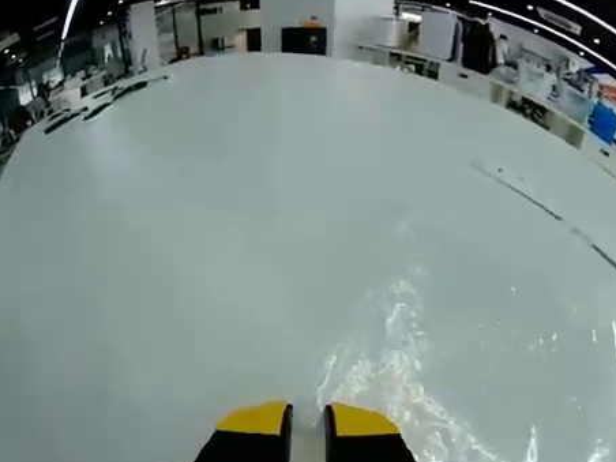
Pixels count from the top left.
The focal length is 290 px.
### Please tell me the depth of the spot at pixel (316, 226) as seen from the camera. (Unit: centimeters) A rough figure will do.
22 centimeters.

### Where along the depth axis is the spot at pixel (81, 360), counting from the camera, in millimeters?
123 millimeters.

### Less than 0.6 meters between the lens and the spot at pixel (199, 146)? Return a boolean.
True

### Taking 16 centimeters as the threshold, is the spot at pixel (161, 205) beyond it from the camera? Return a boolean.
True

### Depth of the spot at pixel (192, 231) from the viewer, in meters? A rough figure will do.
0.21 meters.

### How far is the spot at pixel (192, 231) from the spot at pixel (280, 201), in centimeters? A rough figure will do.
8 centimeters.

